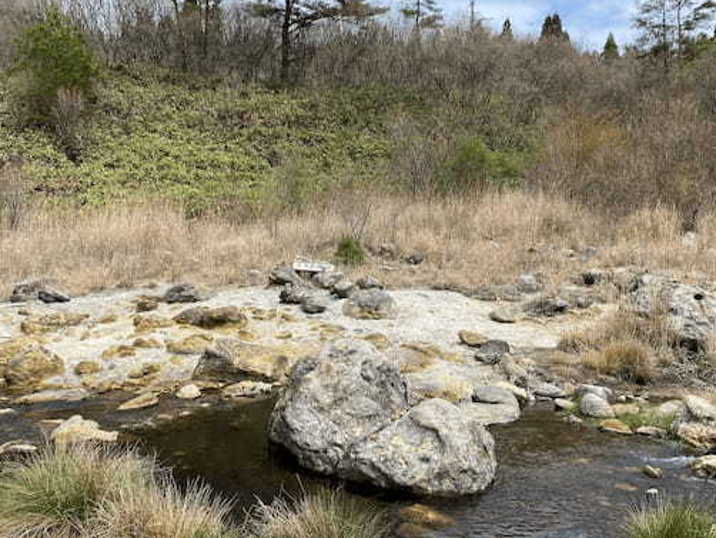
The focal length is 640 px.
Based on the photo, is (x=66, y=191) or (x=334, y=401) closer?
(x=334, y=401)

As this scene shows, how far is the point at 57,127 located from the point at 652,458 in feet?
69.7

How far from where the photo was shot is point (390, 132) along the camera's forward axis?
23000 millimetres

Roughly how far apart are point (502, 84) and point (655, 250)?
19421mm

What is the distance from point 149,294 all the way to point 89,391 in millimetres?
3243

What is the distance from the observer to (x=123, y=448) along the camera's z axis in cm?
430

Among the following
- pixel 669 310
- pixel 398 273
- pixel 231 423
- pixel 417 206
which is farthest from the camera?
pixel 417 206

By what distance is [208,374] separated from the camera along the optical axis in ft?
19.3

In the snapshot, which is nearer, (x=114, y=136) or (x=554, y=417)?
(x=554, y=417)

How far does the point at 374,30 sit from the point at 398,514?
28735 mm

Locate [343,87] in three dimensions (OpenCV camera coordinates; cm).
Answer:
(-68, -816, 2854)

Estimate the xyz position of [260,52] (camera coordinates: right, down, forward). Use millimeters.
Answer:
(-4370, -9699, 28251)

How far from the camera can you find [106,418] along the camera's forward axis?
490 centimetres

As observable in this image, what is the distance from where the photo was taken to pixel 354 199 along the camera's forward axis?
12443mm

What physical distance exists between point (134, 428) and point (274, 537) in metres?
2.00

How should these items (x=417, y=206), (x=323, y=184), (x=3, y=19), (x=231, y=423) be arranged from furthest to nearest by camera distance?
(x=3, y=19) → (x=323, y=184) → (x=417, y=206) → (x=231, y=423)

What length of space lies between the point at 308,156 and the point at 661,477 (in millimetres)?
20335

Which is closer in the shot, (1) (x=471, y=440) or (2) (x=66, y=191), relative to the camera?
(1) (x=471, y=440)

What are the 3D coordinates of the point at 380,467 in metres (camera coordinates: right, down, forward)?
(0.13, 1.16, 3.78)

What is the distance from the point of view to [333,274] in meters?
9.35

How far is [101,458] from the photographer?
366cm

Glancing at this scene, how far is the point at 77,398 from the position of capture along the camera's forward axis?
534 centimetres

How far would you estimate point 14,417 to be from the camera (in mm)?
4868
